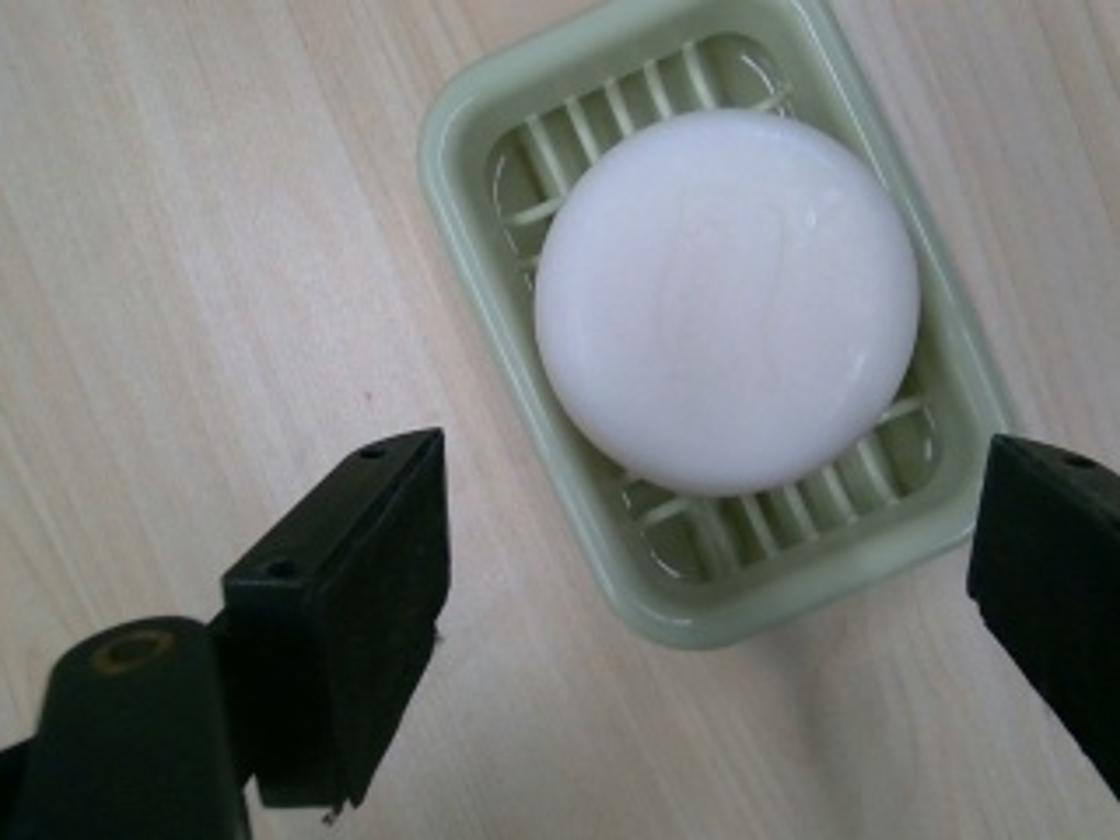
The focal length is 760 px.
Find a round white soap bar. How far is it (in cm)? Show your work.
Location: (729, 299)
Endpoints: (533, 302), (918, 302)
Size in the image = 918 - 533 = 385 px
Real size ≈ 6.3 cm
Distance = focal length * real size / size in the image = 760 * 6.3 / 385 = 12.4 cm
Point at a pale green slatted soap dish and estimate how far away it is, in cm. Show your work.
Location: (918, 526)
Endpoints: (515, 395), (926, 208)
Size in the image = sqrt((926 - 515)^2 + (395 - 208)^2) = 452 px
Real size ≈ 8.5 cm
Distance = focal length * real size / size in the image = 760 * 8.5 / 452 = 14.3 cm
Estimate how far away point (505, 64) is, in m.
0.143
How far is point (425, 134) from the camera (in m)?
0.144
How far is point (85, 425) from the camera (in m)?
0.184
